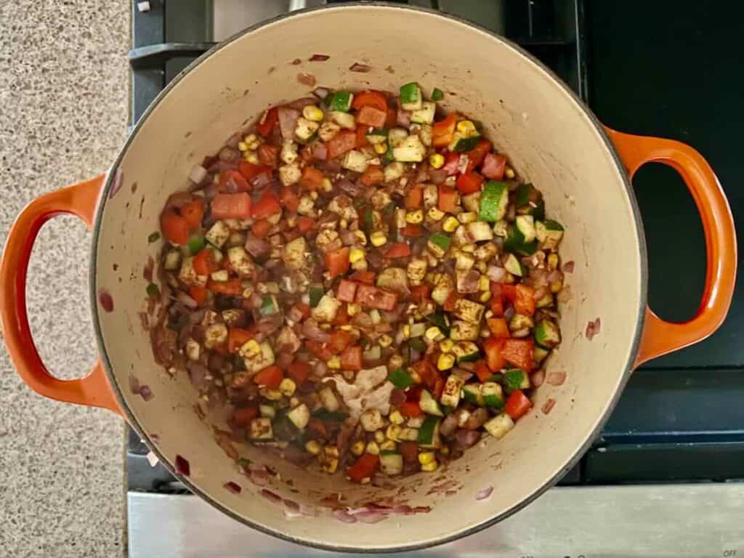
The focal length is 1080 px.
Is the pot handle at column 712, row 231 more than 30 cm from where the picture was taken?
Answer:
Yep.
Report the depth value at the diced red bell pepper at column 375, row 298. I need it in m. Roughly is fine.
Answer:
0.58 m.
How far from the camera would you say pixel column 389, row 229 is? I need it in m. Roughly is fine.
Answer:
0.60 m.
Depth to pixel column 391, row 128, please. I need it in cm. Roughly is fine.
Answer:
59 cm.
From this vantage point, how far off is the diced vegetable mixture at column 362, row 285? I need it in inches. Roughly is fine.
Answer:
23 in.
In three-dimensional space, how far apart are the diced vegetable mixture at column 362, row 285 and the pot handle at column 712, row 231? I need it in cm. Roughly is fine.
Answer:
19 cm.
